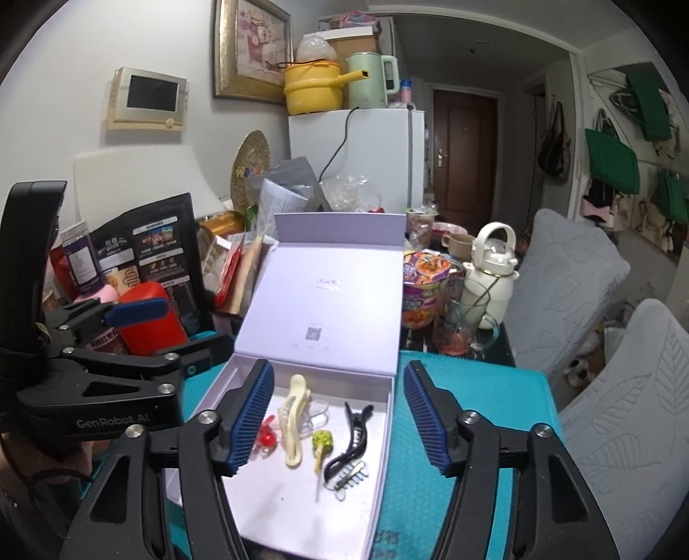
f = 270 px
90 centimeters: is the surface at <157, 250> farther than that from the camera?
no
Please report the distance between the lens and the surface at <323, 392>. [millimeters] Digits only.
339
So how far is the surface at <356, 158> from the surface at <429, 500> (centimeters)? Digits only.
96.6
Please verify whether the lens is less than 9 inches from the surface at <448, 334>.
no
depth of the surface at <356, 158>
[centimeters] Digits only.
86.6
